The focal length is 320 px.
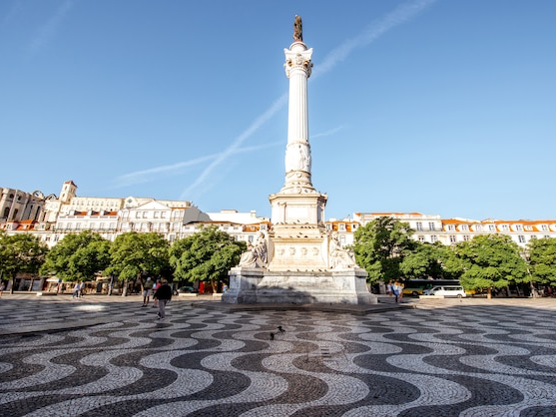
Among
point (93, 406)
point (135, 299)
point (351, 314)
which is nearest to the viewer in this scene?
point (93, 406)

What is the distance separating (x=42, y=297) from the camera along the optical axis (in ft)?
94.9

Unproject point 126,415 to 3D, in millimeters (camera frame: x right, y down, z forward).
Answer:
(-1333, 1827, 2888)

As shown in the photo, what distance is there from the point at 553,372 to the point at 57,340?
855cm

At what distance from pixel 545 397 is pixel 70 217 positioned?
7014 centimetres

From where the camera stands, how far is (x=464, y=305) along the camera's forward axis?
68.0 feet

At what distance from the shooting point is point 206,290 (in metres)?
51.4

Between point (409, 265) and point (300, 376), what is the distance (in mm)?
34778

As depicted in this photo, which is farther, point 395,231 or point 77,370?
point 395,231

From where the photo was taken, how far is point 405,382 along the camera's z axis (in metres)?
3.89

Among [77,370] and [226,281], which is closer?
[77,370]

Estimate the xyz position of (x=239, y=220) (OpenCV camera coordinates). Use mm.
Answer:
(-7768, 2541, 65303)

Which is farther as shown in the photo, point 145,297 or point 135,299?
point 135,299

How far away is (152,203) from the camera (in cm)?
5988

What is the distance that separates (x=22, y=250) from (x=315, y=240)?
43.9m

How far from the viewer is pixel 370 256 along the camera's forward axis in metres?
36.8

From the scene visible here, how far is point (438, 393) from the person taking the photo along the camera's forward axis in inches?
137

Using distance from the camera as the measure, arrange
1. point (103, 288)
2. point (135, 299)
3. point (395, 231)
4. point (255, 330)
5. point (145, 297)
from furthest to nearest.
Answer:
point (103, 288) → point (395, 231) → point (135, 299) → point (145, 297) → point (255, 330)

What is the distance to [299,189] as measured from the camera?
19.2 metres

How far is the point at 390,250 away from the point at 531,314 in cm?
2543

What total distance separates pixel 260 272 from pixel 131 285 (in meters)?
42.7

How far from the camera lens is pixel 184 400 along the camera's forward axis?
10.7 ft

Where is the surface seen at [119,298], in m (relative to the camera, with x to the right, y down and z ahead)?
(-15.03, 8.60, 31.16)
